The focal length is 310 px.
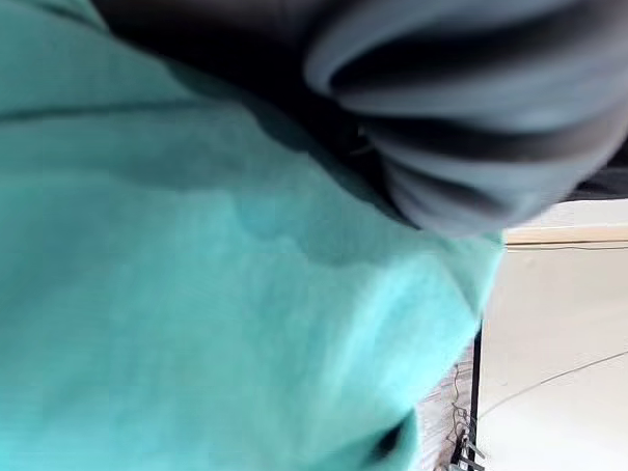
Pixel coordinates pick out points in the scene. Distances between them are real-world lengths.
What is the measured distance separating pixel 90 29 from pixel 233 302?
2.15 inches

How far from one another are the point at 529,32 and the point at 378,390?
3.05 inches

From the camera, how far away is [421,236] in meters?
0.081

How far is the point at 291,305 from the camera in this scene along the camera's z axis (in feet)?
0.224

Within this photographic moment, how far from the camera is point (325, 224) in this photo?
0.072 meters

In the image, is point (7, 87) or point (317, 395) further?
point (317, 395)

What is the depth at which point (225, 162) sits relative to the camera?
62 millimetres

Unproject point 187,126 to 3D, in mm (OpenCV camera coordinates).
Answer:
(-24, -21, 61)

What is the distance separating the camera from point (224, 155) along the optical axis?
0.062 m

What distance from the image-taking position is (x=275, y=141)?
0.068 metres

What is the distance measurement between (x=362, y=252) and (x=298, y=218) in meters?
0.018

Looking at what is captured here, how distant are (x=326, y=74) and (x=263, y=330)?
0.173 feet

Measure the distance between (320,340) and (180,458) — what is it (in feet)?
0.110

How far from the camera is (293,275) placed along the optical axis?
0.226 ft

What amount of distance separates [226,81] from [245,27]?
1.2 cm

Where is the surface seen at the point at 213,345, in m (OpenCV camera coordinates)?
(-0.020, 0.022, 0.061)

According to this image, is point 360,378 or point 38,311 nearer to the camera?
point 38,311

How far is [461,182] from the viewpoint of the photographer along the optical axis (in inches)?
2.66

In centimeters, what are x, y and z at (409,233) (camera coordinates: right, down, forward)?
(2.4, 0.0, 8.0)

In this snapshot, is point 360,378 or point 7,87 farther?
point 360,378

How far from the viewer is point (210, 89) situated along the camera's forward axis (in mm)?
65
